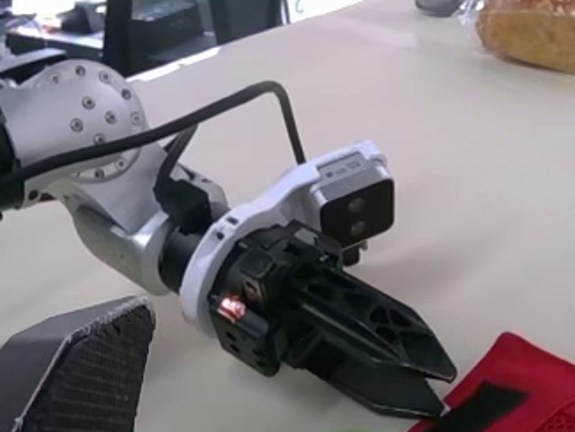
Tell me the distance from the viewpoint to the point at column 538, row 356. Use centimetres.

29.3 cm

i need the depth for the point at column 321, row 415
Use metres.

0.297 m

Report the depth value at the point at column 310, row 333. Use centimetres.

29.7 cm

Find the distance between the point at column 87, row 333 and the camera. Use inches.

3.2 in

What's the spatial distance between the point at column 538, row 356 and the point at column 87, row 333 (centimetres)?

25.4 cm

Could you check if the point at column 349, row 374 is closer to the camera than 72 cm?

yes

